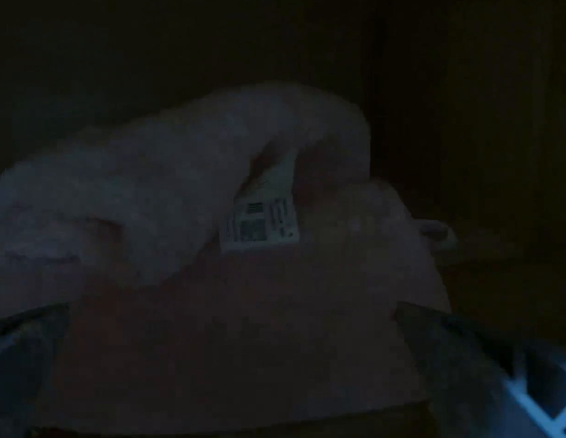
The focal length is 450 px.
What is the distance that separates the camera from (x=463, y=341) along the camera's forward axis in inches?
3.51

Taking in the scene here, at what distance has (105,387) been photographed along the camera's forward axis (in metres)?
0.14

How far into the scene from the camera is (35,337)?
0.09 metres

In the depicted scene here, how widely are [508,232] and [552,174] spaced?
1.71 inches

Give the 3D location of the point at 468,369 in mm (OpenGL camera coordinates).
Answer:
(36, -29, -86)

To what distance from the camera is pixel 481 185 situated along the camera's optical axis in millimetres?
270

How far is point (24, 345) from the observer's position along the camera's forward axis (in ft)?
0.29

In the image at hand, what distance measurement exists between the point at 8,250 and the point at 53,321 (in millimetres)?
83

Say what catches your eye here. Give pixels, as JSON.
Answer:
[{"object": "towel", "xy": [190, 243]}]

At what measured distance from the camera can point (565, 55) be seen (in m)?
0.20

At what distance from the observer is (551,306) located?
0.646 feet

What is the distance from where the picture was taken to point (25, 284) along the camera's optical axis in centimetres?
16.0

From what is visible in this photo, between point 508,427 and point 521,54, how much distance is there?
0.22 meters

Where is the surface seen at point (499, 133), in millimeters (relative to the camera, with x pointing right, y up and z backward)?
(124, 47, -253)
